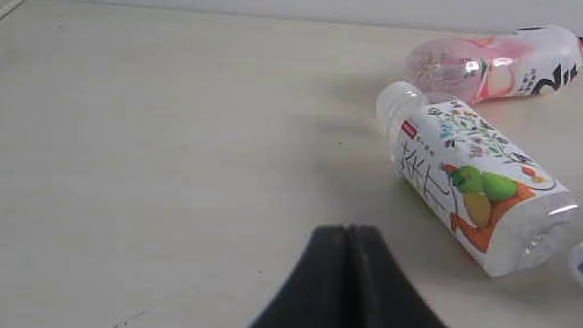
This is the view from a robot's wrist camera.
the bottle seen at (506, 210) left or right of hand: right
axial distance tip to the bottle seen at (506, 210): 189 mm
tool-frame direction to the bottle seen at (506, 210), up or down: down
